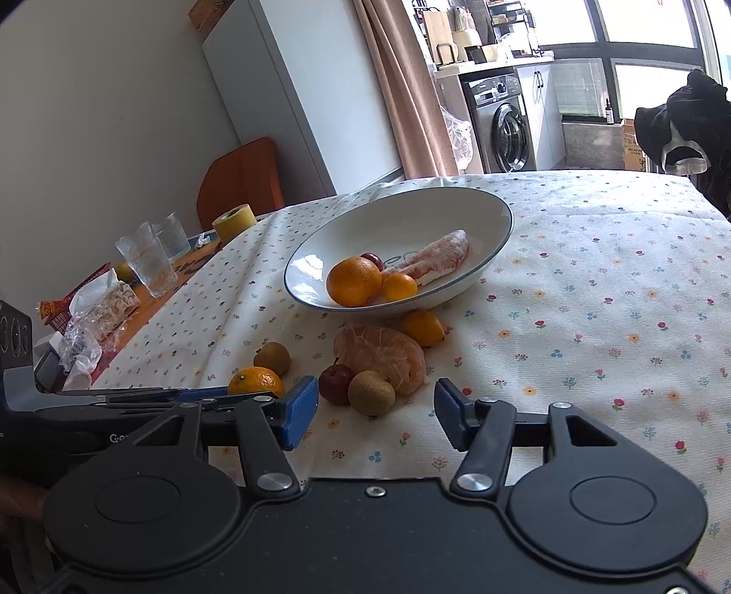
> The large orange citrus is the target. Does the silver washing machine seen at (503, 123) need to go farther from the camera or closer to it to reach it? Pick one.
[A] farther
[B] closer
B
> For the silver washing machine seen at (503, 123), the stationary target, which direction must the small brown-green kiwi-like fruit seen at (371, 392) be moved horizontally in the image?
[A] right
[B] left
A
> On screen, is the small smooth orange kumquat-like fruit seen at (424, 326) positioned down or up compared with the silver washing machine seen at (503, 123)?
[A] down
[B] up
A
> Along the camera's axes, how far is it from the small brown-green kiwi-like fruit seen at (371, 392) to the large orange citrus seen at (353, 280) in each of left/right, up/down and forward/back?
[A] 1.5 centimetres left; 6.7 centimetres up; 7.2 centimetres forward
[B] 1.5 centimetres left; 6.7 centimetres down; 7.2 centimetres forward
A
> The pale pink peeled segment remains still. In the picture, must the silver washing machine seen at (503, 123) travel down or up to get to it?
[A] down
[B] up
A
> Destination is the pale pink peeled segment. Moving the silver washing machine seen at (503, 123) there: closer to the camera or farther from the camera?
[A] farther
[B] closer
B
